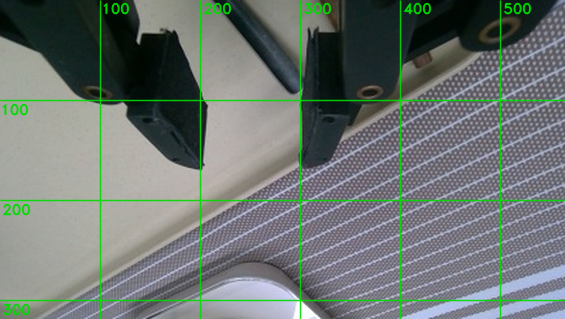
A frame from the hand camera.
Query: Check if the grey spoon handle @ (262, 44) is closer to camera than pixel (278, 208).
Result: Yes
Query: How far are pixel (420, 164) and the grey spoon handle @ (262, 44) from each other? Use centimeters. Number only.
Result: 9.7
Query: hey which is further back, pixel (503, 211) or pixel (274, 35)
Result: pixel (503, 211)
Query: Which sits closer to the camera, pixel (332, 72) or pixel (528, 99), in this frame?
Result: pixel (332, 72)
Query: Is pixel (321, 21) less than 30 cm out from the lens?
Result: Yes
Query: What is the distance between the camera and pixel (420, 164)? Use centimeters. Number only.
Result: 15.4
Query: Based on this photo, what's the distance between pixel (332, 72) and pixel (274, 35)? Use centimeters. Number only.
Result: 6.0
